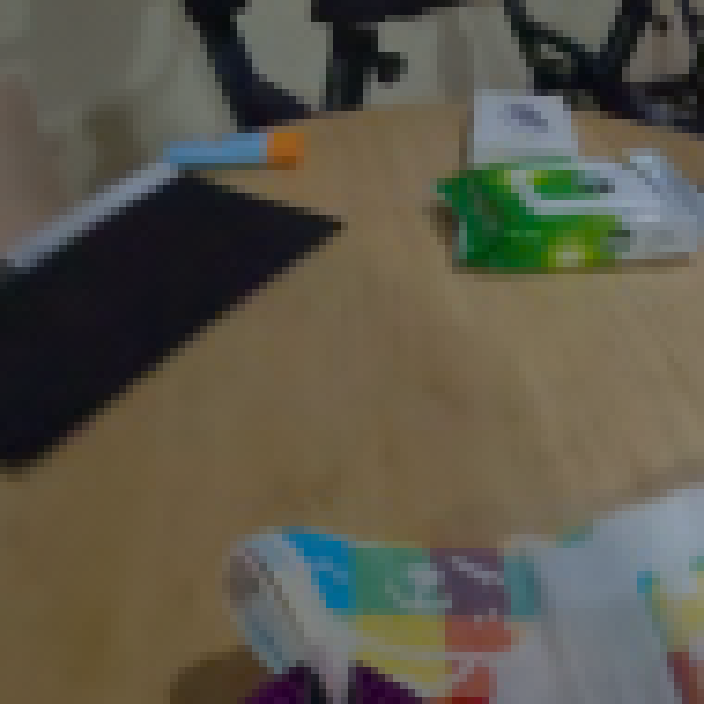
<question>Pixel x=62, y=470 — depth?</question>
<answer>I'd say 340 mm.</answer>
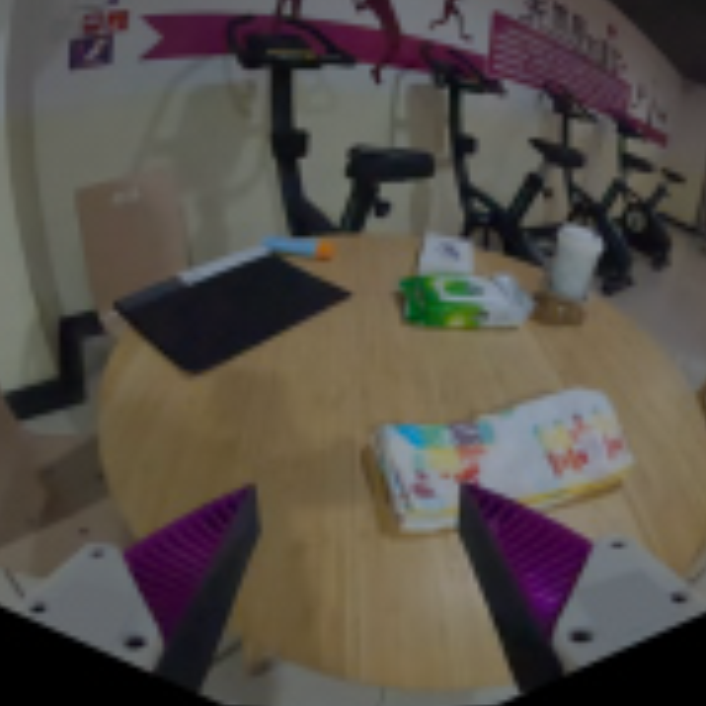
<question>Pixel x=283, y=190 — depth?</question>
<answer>I'd say 1661 mm.</answer>
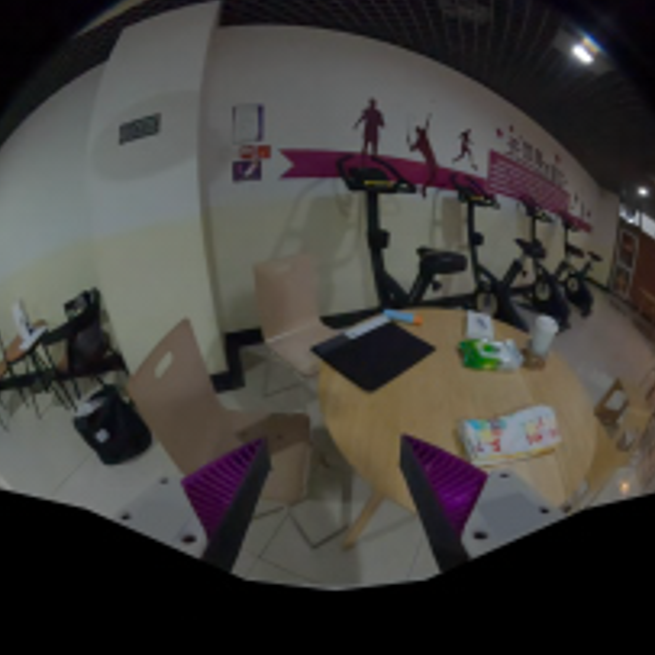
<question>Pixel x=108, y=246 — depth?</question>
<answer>I'd say 1083 mm.</answer>
